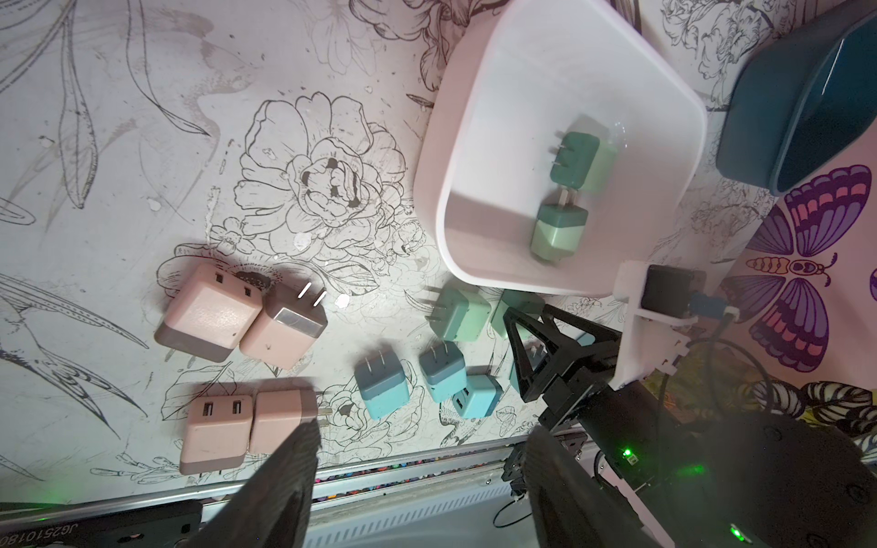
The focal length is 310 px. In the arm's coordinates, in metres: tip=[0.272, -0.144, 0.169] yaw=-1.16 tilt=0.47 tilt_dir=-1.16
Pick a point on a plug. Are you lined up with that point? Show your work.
Plug: pixel (220, 417)
Where the gripper would land: (324, 249)
Offset right in the picture ≈ -0.089 m
Offset up in the picture ≈ -0.097 m
Picture right, in the arm's axes = (cos(yaw), sin(yaw)) = (cos(-1.16), sin(-1.16)) = (0.399, -0.917)
Picture up, in the arm's axes = (-sin(yaw), cos(yaw)) = (0.917, 0.399)
Move = offset right × picture right + offset up × picture up = -0.089 × (0.399, -0.917) + (-0.097) × (0.917, 0.399) = (-0.124, 0.043) m
Goal = tip + move = (0.272, -0.144) + (-0.124, 0.043) = (0.148, -0.101) m
Distance to move = √((-0.124)² + 0.043²) = 0.131 m
Lined up (within 0.02 m)? 0.131 ≥ 0.02, so no
